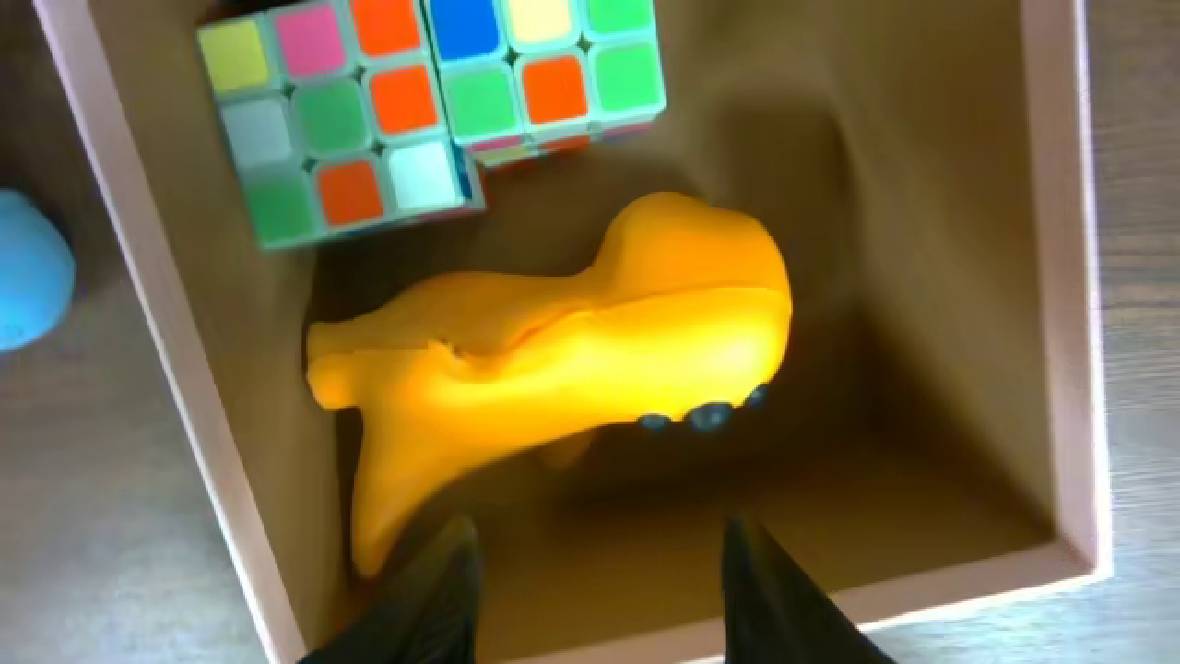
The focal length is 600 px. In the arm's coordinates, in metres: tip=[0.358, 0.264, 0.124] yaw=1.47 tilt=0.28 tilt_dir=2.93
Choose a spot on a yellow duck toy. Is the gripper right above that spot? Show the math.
Yellow duck toy: pixel (498, 362)
Where the gripper would land: (578, 420)
Offset right in the image ~ -0.021 m
Offset up in the image ~ 0.017 m
Image right, in the arm's axes = (cos(yaw), sin(yaw)) = (cos(1.47), sin(1.47)) = (0.101, 0.995)
Image up, in the arm's axes = (-sin(yaw), cos(yaw)) = (-0.995, 0.101)
Move = offset right * image right + offset up * image up = -0.021 * (0.101, 0.995) + 0.017 * (-0.995, 0.101) = (-0.019, -0.019) m
New position = tip + move = (0.358, 0.264) + (-0.019, -0.019) = (0.339, 0.245) m
Length of the move = sqrt((-0.019)**2 + (-0.019)**2) = 0.027 m
Lined up (within 0.02 m)? 0.027 >= 0.02, so no
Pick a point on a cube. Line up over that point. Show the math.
Cube: pixel (399, 89)
Where the gripper would land: (578, 420)
Offset right in the image ~ -0.046 m
Offset up in the image ~ 0.086 m
Image right, in the arm's axes = (cos(yaw), sin(yaw)) = (cos(1.47), sin(1.47)) = (0.101, 0.995)
Image up, in the arm's axes = (-sin(yaw), cos(yaw)) = (-0.995, 0.101)
Move = offset right * image right + offset up * image up = -0.046 * (0.101, 0.995) + 0.086 * (-0.995, 0.101) = (-0.090, -0.037) m
New position = tip + move = (0.358, 0.264) + (-0.090, -0.037) = (0.268, 0.227) m
Length of the move = sqrt((-0.090)**2 + (-0.037)**2) = 0.097 m
Lined up before moving (within 0.02 m)? 0.097 >= 0.02, so no
